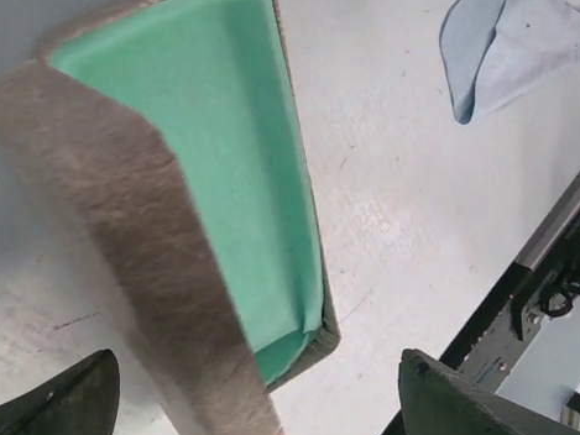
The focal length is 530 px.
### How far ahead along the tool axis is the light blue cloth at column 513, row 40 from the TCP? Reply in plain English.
About 20 cm along the axis.

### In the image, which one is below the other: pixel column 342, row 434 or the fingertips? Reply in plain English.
In the image, pixel column 342, row 434 is below the fingertips.

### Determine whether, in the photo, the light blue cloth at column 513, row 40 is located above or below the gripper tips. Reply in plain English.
In the photo, the light blue cloth at column 513, row 40 is above the gripper tips.

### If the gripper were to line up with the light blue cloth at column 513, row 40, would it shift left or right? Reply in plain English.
Right, judging by the image.

